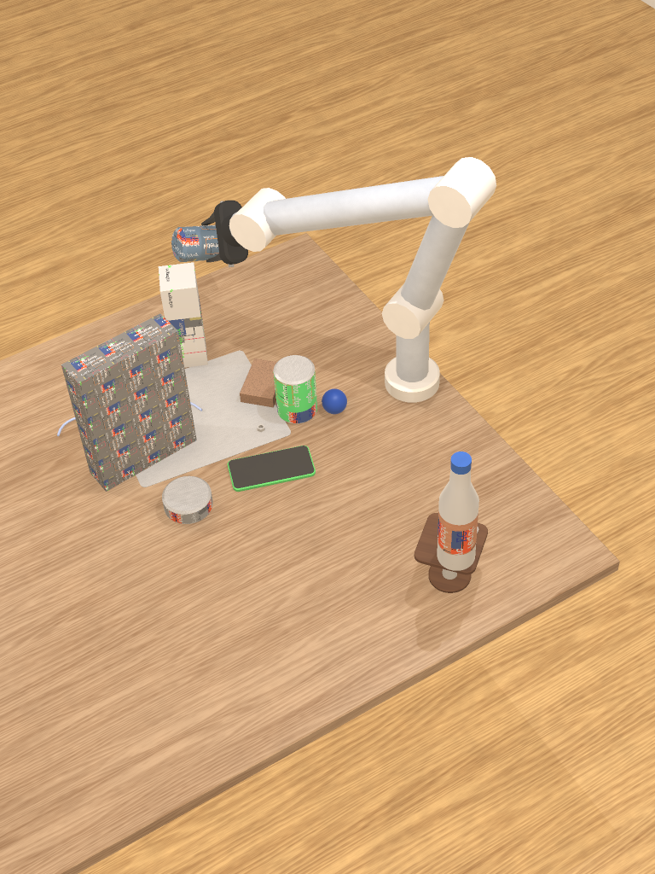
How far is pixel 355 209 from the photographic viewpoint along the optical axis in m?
2.168

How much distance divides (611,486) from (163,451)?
1328 mm

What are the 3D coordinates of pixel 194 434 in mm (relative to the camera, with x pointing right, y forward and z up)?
(-239, 2384, 4)

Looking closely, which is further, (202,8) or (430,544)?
(202,8)

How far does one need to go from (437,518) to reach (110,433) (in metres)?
0.571

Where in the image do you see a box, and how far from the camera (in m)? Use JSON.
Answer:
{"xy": [131, 401], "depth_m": 2.226}

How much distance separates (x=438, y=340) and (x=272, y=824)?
4.771 ft

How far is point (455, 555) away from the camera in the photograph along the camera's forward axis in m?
2.038

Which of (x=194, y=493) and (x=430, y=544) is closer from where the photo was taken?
(x=430, y=544)

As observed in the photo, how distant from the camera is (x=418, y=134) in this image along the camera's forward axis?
4240mm

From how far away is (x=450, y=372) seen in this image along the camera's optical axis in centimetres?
352.1

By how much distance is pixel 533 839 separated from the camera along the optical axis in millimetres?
2641

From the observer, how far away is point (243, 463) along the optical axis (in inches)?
92.40

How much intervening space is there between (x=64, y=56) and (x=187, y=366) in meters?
2.509

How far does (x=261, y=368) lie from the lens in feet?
8.134

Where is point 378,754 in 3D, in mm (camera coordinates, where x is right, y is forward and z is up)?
(107, 2779, -667)

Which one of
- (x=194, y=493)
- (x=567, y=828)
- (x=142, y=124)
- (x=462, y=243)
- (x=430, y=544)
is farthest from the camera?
(x=142, y=124)

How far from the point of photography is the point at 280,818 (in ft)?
8.831
